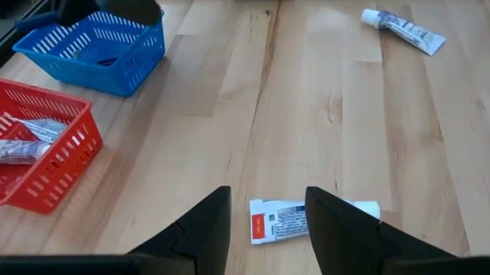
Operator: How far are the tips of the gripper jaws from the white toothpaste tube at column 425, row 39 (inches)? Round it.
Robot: 14 in
